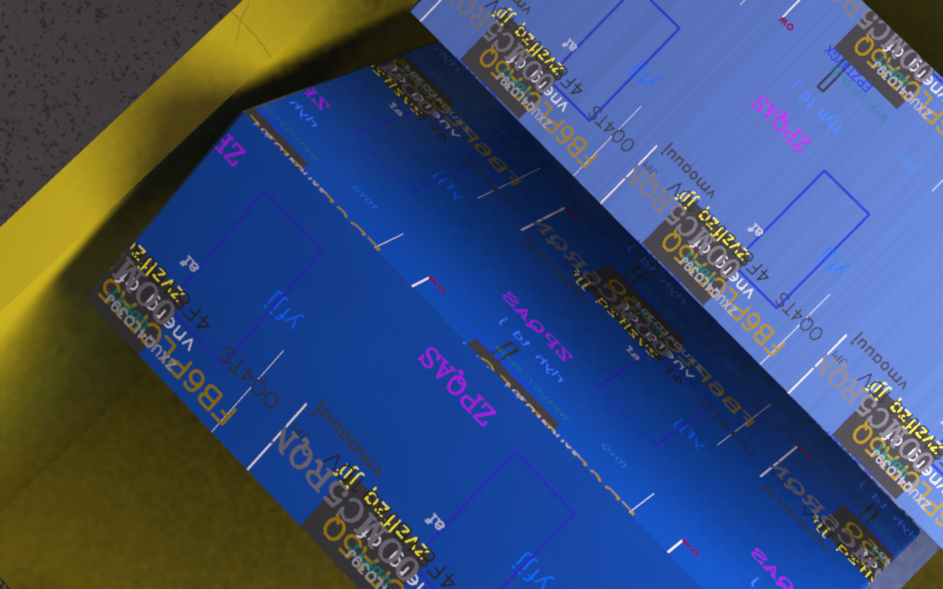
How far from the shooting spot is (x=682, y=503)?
70.8cm

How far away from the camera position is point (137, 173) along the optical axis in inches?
28.67

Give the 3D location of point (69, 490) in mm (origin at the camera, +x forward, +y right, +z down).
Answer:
(937, -111, 54)

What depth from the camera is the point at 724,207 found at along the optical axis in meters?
0.683

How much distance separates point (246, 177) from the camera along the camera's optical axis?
0.709 metres

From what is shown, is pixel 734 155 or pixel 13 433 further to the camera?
pixel 13 433

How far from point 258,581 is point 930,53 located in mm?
247

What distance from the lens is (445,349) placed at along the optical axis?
0.699 meters

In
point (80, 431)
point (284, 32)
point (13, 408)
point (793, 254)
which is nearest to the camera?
point (793, 254)

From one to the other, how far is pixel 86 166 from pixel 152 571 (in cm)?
23.0

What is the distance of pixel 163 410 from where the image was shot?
3.082 feet

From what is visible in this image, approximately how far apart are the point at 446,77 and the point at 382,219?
80mm

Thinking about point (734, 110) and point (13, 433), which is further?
point (13, 433)

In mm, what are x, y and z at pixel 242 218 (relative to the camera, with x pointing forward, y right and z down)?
(711, -48, -16)

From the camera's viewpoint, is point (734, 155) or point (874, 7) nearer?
point (734, 155)

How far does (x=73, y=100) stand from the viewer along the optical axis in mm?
954

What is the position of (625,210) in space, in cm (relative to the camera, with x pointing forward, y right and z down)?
(68.8, 3.1, -1.7)

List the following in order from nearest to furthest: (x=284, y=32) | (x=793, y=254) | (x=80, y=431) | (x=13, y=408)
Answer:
1. (x=793, y=254)
2. (x=284, y=32)
3. (x=13, y=408)
4. (x=80, y=431)

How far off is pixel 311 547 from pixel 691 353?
20.4 cm

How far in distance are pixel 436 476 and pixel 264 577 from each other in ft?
0.774

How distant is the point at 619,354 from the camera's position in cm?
73.9

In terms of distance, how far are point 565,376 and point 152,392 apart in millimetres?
250

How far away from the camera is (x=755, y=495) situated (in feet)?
2.405
